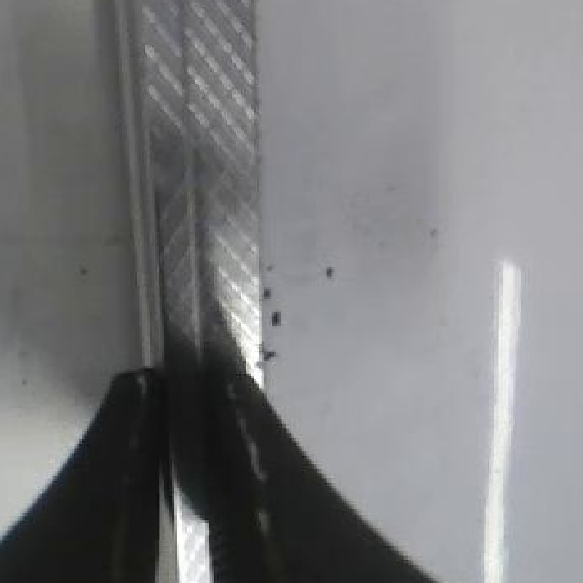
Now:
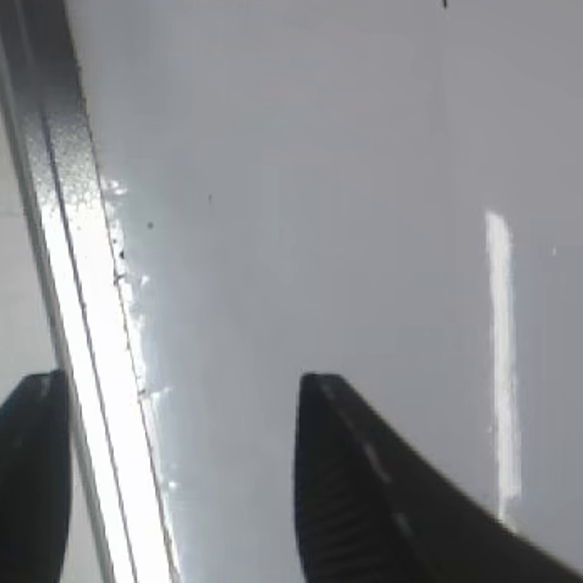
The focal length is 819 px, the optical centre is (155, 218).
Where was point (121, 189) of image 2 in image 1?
moved
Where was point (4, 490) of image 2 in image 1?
on the gripper
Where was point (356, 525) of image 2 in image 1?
on the gripper
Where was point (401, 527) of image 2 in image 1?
on the gripper
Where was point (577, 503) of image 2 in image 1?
out of view
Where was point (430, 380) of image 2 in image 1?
out of view
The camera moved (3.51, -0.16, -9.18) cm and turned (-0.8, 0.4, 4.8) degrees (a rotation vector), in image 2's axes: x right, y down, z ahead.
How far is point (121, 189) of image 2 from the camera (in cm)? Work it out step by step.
In image 1: it moved, so can't triangulate
Estimated depth ~ 22.0 cm
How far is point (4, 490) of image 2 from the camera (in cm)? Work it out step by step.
In image 1: it moves with the camera, so can't triangulate
Estimated depth ~ 8.6 cm
